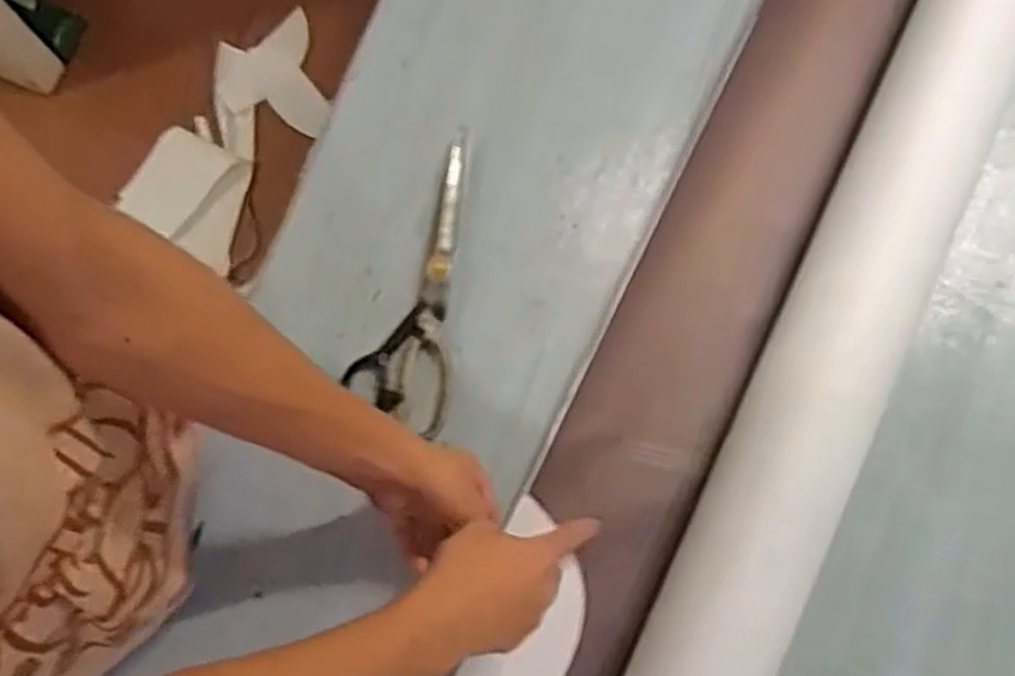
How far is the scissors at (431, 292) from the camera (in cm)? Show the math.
Edges: (465, 136), (347, 388)
Actual size across the view ≈ 21.6 cm
Size in pixels = √((465 - 347)² + (388 - 136)²) = 278 px
Focal length ≈ 910 px
Depth = focal length · actual size / size in pixels = 910 · 21.6 / 278 = 70.7 cm
